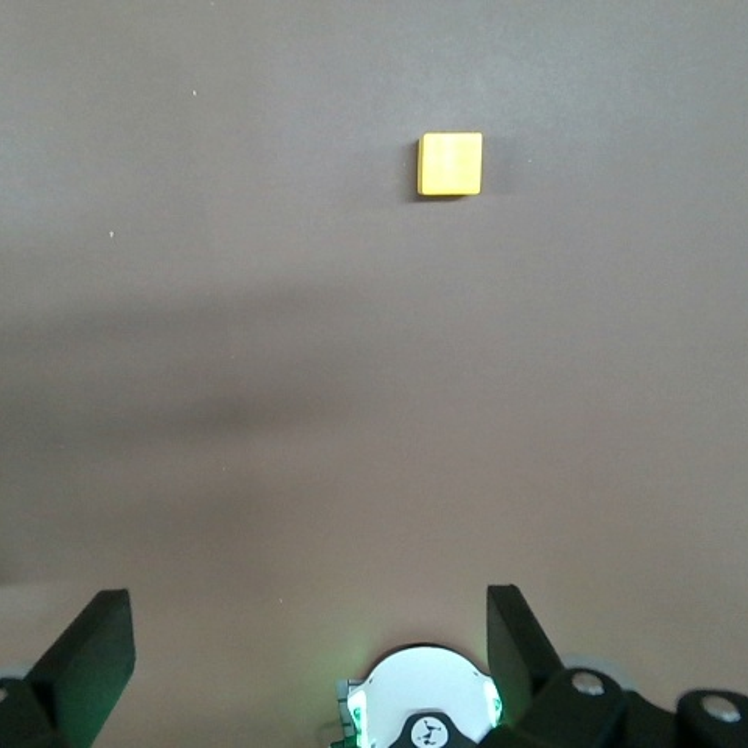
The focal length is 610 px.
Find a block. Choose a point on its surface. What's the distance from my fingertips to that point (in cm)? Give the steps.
Where the fingertips would meet: pixel (310, 596), depth: about 16.4 cm
Block: pixel (451, 164), depth: about 51.5 cm
Forward = object depth - fingertip depth = 51.5 - 16.4 = 35.1 cm
Right of the fingertips: about 9.7 cm
Down from the fingertips: about -24.1 cm
Distance = sqrt(forward^2 + right^2 + down^2) = sqrt(35.1^2 + 9.7^2 + (-24.1)^2) = 43.7 cm
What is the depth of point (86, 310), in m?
0.601
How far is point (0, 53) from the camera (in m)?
0.531
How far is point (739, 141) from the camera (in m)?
0.534
